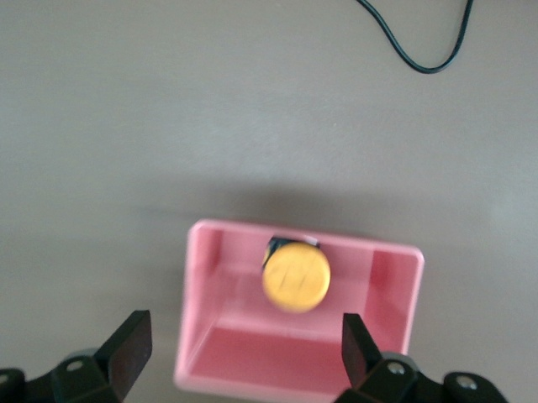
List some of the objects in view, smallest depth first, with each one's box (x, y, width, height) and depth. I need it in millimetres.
1. yellow lidded container: [262, 238, 68, 75]; 197 mm
2. pink plastic bin: [174, 220, 250, 183]; 266 mm

